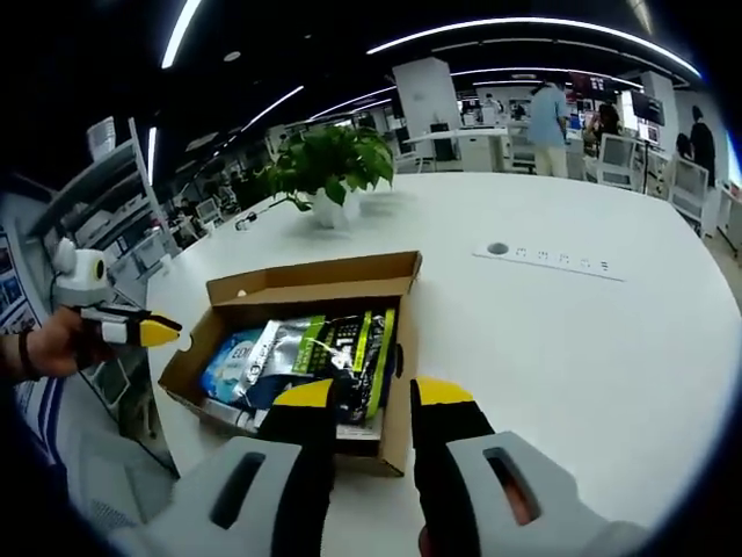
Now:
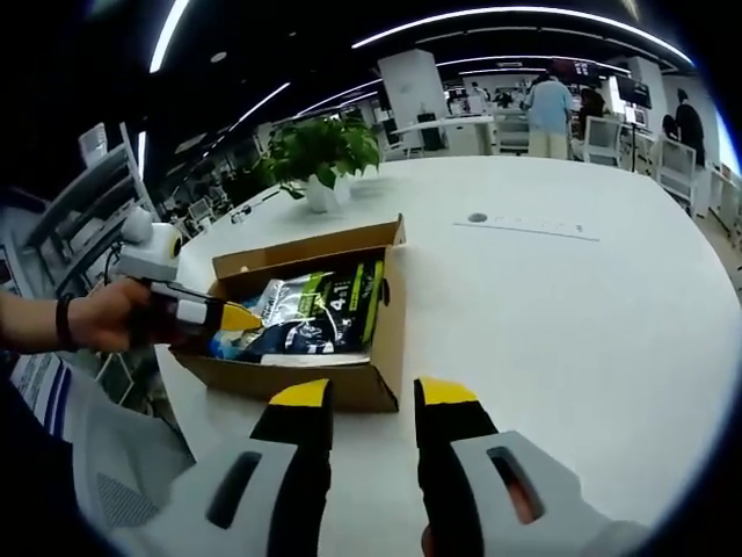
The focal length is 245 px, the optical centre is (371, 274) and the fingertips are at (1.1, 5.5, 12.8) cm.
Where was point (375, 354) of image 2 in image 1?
[384, 439]
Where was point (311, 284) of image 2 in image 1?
[311, 332]
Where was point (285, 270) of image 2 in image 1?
[284, 309]
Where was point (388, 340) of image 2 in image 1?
[400, 420]
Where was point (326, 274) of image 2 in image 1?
[328, 321]
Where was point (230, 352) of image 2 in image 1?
[222, 390]
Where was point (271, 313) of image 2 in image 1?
[266, 361]
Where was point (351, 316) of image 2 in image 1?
[356, 378]
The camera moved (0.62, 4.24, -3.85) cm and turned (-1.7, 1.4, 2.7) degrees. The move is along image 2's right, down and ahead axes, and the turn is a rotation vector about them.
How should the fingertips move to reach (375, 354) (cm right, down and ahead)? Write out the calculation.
Same point in image 1: (384, 439)
Lens distortion: too large to triangulate
Estimated depth ≈ 16.4 cm
Right of the camera ≈ 0.2 cm
Down from the camera ≈ 5.6 cm
Offset = (right, down, depth) - fingertips = (0.2, 5.6, 16.4) - (1.1, 5.5, 12.8) = (-0.9, 0.1, 3.6) cm
Between the fingers? no
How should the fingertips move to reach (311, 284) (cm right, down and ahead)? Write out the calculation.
Same point in image 1: (311, 332)
Lens distortion: small
Corrected for the turn = (311, 332) rotated by (1.7, -1.4, -2.7) degrees = (308, 328)
Disparity in y = 328 - 284 = 44 px
Pixels from centre = 328 - 274 = 54 px
Depth = (focal length · move down - pixels from centre · move ahead) / disparity = (245 · 4.24 - 54 · (-3.85)) / 44 = (1038.8 - (-207.9)) / 44 = 1246.7 / 44 = 28.3 cm
Right of the camera ≈ -7.2 cm
Down from the camera ≈ 1.2 cm
Offset = (right, down, depth) - fingertips = (-7.2, 1.2, 28.3) - (1.1, 5.5, 12.8) = (-8.3, -4.3, 15.5) cm
Between the fingers? no
